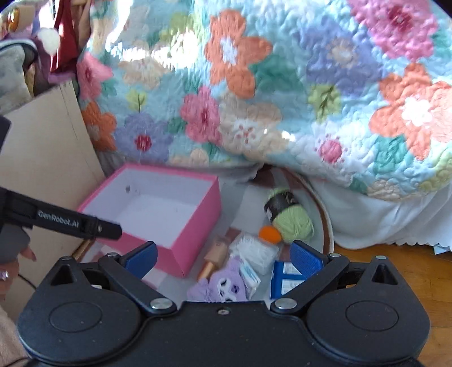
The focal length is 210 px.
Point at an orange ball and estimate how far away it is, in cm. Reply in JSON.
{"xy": [271, 234], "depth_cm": 40.3}
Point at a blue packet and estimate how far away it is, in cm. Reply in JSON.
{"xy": [284, 279], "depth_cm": 34.6}
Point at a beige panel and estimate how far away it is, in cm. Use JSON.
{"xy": [45, 158], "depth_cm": 32.7}
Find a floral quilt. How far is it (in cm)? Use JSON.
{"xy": [282, 85], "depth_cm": 28.9}
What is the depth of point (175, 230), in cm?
47.4
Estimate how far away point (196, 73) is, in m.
0.420
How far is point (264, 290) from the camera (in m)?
0.348
